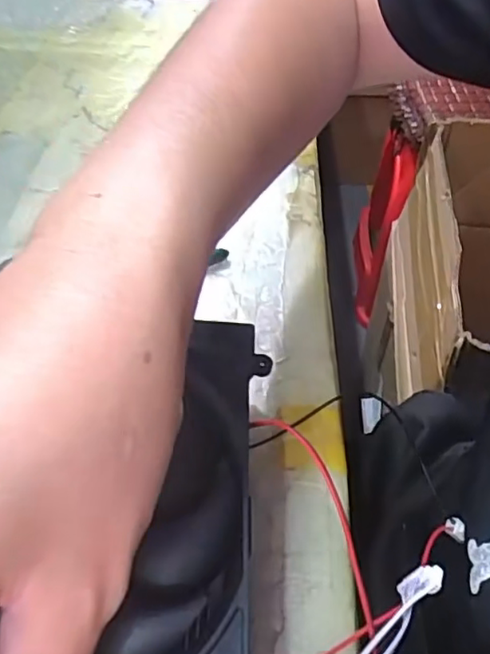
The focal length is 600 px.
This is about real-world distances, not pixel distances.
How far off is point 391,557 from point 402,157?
837 mm

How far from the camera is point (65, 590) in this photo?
132 mm

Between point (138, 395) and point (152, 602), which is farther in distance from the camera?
point (152, 602)

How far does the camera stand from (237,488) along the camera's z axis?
21.6 cm

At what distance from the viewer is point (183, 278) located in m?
0.148

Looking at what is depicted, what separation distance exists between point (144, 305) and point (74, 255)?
0.020m

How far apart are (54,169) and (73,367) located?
0.356 meters

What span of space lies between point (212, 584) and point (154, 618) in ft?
0.067

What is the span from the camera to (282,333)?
344mm

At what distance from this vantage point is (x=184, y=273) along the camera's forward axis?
0.485 feet

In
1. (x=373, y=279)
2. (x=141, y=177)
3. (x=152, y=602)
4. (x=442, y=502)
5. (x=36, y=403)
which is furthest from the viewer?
(x=373, y=279)

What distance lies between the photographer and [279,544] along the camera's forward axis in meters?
0.270

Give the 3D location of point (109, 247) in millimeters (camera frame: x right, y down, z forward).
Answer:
(-31, -19, 144)

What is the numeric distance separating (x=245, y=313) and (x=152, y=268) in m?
0.215

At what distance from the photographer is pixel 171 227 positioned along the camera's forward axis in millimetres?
148

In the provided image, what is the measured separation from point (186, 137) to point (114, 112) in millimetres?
364

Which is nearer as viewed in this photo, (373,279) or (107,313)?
(107,313)

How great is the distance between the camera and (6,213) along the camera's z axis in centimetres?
41.3

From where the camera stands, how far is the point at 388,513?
451 mm

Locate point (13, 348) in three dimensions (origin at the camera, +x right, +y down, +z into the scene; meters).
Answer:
(-0.046, 0.004, 0.127)

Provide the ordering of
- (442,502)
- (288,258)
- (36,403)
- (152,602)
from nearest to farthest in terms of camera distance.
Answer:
(36,403) < (152,602) < (288,258) < (442,502)

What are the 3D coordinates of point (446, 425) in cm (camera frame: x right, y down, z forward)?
(16.4, 7.9, 48.3)
